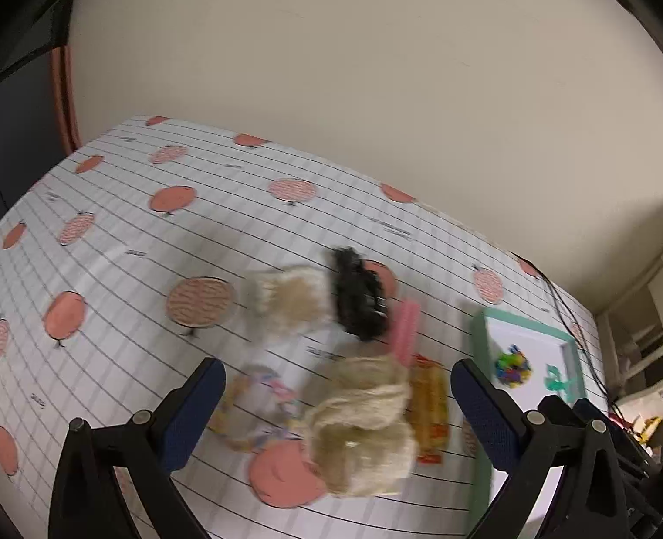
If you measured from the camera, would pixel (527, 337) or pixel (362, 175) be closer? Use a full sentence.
From the camera's viewpoint, the closer of pixel (527, 337) and pixel (362, 175) is pixel (527, 337).
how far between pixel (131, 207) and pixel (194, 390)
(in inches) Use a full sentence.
From pixel (131, 207) to pixel (194, 390) it is 13.8 inches.
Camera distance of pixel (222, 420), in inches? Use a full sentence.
From the lens, pixel (222, 420) is about 7.0 inches away.
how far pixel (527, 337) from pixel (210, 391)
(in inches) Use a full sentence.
Pixel (527, 337) and pixel (210, 391) sit about 15.7 inches from each other.
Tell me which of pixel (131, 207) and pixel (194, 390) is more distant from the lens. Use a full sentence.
Ranking pixel (131, 207) and pixel (194, 390) by depth, the farther comes out as pixel (131, 207).
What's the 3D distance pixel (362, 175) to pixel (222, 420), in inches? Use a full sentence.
The distance of pixel (362, 175) from pixel (222, 420) is about 16.4 inches.
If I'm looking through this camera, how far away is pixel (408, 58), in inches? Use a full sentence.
The camera is separated from pixel (408, 58) by 12.6 inches.
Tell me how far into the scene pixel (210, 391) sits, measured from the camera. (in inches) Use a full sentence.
The distance from the camera to pixel (210, 391) is 3.3 inches.
